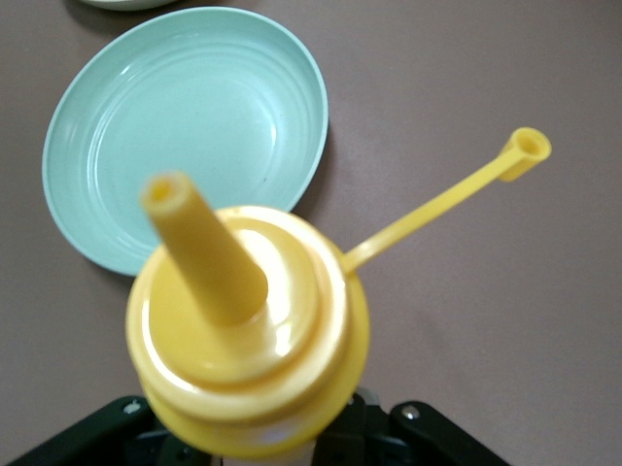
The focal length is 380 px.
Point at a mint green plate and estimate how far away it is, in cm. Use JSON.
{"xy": [210, 92], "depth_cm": 27.6}
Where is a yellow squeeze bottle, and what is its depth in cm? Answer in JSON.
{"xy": [247, 325], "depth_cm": 8.1}
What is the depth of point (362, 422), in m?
0.108
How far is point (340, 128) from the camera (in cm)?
25.6
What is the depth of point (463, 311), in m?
0.212
